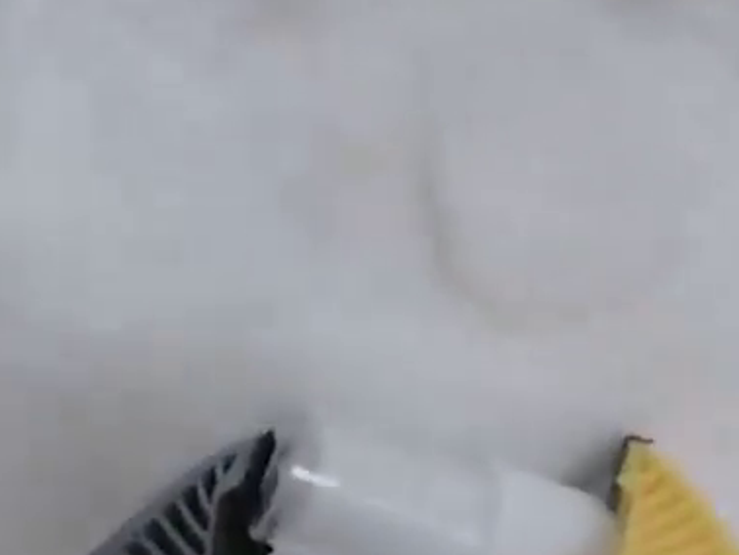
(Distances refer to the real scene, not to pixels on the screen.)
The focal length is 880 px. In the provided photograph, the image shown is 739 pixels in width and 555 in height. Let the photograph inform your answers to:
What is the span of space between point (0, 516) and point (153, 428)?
0.028m

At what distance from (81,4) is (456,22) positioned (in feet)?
0.168

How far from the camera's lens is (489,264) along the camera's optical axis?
136 millimetres

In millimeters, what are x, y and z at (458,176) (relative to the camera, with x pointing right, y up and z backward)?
(13, 15, -132)

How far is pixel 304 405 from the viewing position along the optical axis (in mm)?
140

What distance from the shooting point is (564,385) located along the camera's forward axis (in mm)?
141

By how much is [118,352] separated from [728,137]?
0.316 feet

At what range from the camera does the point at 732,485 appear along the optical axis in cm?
14.5

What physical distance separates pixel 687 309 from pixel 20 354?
0.103 metres

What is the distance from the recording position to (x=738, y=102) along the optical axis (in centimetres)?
12.8

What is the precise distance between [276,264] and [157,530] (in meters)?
0.044

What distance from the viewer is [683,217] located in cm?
13.4

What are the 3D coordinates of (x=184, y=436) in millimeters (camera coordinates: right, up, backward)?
(-29, -25, -140)

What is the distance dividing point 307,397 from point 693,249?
0.209 feet

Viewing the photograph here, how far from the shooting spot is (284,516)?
0.115 meters

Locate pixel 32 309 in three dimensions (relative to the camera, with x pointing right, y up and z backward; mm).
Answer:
(-50, -5, -132)

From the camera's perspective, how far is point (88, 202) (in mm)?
129

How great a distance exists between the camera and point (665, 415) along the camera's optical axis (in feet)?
0.466
